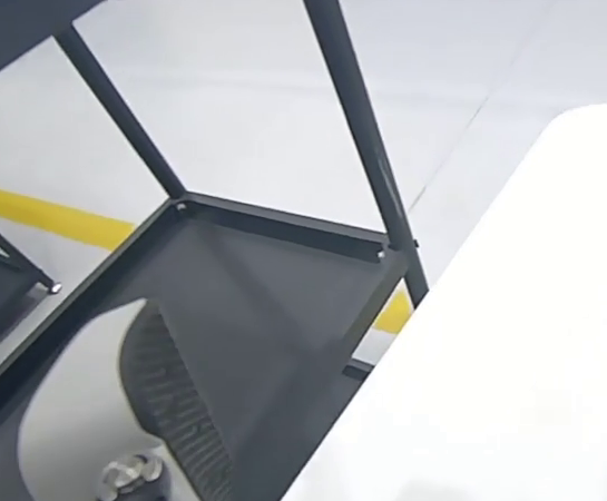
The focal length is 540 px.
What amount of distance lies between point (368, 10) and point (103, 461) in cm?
219.2

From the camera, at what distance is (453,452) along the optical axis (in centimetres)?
19.3

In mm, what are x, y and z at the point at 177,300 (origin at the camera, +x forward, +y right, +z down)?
(659, -144, 59)

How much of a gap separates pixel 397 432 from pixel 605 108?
0.755 ft

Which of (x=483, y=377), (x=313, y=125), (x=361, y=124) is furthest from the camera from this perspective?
(x=313, y=125)

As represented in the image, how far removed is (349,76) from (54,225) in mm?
1513

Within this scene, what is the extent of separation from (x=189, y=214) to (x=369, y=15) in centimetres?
154.1

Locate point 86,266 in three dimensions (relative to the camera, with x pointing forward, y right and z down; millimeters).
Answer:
(1535, -561, 47)

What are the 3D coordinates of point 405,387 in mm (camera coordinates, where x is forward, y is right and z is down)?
(222, 43, 59)

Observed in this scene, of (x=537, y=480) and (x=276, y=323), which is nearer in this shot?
(x=537, y=480)

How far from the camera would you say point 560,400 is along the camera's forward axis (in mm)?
190

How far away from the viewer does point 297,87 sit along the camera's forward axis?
1821 millimetres

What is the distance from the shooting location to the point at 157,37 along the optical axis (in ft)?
8.283

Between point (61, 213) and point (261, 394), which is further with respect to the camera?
point (61, 213)

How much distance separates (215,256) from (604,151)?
500 mm

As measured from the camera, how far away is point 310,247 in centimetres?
63.6

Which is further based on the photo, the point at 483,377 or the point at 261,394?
the point at 261,394

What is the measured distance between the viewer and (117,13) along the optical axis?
2954 millimetres

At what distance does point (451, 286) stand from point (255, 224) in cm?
46.0

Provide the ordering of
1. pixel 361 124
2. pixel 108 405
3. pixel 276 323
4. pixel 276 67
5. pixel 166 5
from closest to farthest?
pixel 108 405 < pixel 361 124 < pixel 276 323 < pixel 276 67 < pixel 166 5

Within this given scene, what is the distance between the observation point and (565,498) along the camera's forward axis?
16.4cm

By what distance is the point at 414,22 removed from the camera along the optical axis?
6.135 ft

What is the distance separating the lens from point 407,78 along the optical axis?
5.371 feet
